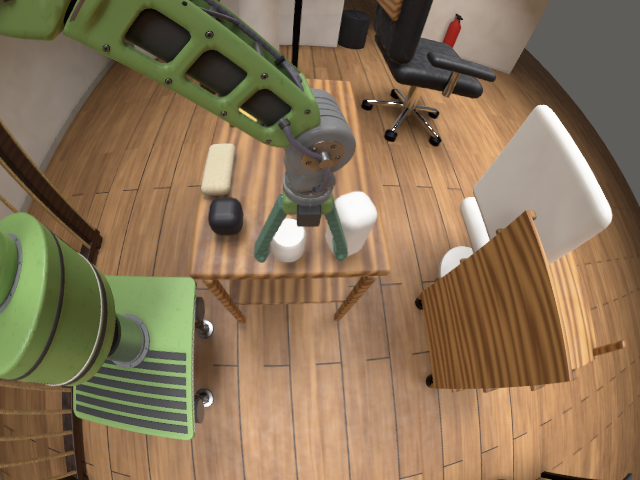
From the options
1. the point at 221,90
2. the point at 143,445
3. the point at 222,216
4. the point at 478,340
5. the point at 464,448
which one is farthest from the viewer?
the point at 464,448

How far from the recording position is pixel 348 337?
1.424 meters

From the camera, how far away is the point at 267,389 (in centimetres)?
126.4

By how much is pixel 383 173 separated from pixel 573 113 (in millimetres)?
4480

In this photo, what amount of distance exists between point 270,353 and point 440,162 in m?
1.825

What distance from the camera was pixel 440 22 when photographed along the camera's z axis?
2702mm

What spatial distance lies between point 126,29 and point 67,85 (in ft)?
10.595

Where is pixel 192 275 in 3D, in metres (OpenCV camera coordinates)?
(-0.335, 0.093, 0.703)

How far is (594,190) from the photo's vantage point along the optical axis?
0.534 m

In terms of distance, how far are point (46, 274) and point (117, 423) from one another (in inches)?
28.28

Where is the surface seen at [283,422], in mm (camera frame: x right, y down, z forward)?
(-177, 885, 1197)

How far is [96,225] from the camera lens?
1537mm

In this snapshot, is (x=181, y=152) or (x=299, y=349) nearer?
(x=299, y=349)

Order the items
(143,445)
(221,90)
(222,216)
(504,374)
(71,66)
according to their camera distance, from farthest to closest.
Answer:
(71,66), (143,445), (504,374), (222,216), (221,90)

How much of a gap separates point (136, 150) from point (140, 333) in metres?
1.658

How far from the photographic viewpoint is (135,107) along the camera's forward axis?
6.812ft

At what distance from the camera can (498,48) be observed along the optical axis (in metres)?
2.913

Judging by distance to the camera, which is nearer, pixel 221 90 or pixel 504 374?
pixel 221 90

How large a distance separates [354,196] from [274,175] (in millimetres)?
347

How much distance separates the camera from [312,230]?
794mm

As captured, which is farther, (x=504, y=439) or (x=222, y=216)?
(x=504, y=439)

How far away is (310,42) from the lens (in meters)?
2.683

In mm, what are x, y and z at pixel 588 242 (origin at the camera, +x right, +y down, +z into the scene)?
(2623, 24, 1946)
